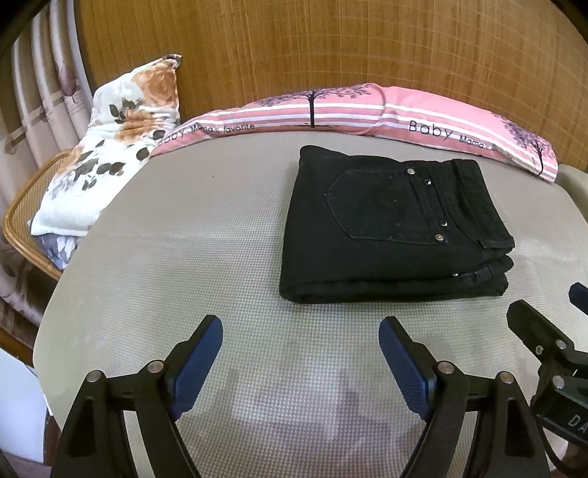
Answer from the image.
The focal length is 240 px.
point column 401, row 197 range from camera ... 25 centimeters
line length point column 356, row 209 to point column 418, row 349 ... 19 centimeters
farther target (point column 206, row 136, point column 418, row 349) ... point column 206, row 136
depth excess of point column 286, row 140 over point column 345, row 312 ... 23 centimeters
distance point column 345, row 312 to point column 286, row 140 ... 35 centimeters
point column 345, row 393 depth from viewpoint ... 15 centimeters
